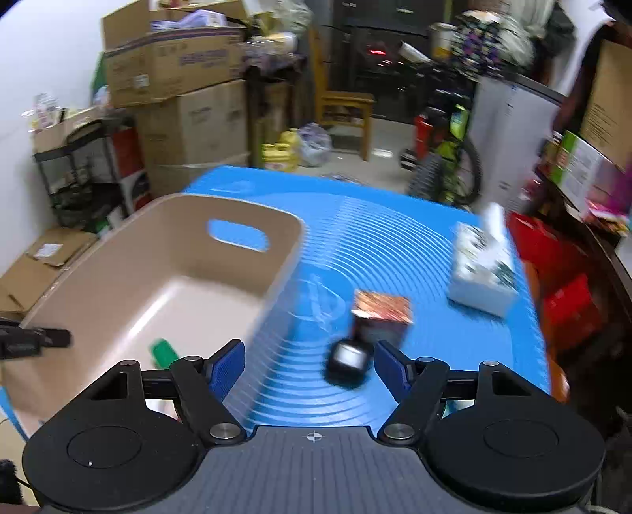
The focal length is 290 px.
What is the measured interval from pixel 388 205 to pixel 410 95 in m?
2.78

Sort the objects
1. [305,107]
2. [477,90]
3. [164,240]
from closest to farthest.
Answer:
1. [164,240]
2. [477,90]
3. [305,107]

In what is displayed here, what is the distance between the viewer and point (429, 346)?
0.32 m

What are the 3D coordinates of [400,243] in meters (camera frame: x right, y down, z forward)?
(0.137, -0.056, 0.457)

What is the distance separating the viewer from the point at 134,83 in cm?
63.1

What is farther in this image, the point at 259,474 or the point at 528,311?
the point at 528,311

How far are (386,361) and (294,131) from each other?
1.79 m

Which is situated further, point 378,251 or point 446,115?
point 446,115

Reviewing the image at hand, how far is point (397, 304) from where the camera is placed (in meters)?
0.29

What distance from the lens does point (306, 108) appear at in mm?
1772

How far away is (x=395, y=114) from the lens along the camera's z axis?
8.919ft

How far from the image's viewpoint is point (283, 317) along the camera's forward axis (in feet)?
0.87

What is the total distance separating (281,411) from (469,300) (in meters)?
0.27

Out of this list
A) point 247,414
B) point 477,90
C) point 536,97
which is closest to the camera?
point 247,414

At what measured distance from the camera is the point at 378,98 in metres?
2.65

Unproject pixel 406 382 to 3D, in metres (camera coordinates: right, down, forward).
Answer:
(0.032, 0.036, 0.095)

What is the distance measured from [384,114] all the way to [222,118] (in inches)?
93.96

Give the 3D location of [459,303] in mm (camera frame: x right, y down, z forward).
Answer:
(195, 33, 364)

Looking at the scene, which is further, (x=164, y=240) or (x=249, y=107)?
(x=249, y=107)

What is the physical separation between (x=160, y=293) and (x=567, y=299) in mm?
984

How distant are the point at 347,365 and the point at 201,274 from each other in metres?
0.23

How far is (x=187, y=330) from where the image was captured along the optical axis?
321mm

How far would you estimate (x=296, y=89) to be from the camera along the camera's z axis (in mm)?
1587
